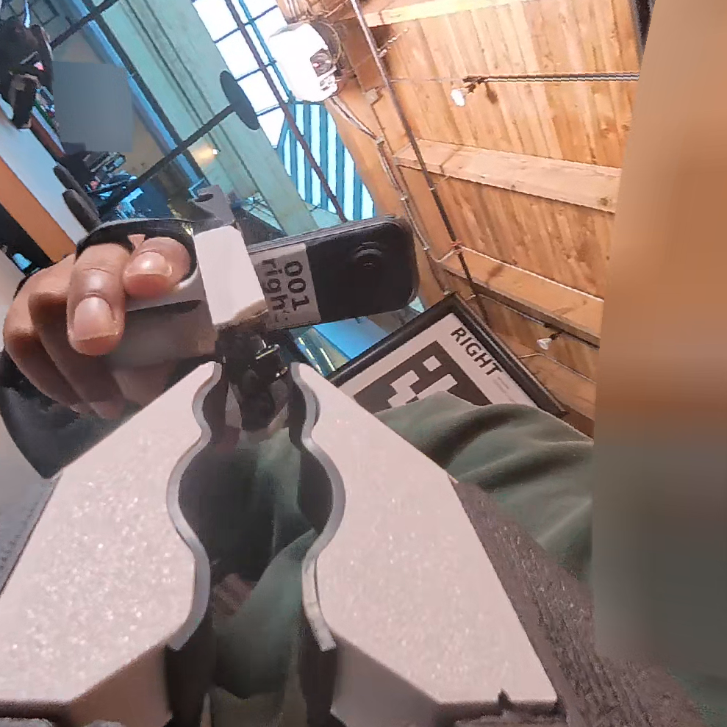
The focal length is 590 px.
1. Please tell me the depth of pixel x=419, y=82 as seen from the camera. (Unit: metres)
5.290
2. Can you tell how far pixel x=555, y=142 is from the camera, in metres?
4.564
3. Distance of pixel x=125, y=552 from the lens, in metres?
0.075
4. Where along the depth axis is pixel x=560, y=711, counting from the camera, in metres?
0.065
5. Tell me how far it is between pixel x=419, y=82 and pixel x=135, y=356. (Unit: metres)
5.550
6. What's the depth of pixel x=135, y=356 in this frame, in metres?
0.227
7. In the actual world, pixel x=359, y=362 is how far from pixel x=125, y=552, in metres?
0.857
8. Pixel x=359, y=362 and pixel x=149, y=668: which of them is farther from the lens?
pixel x=359, y=362
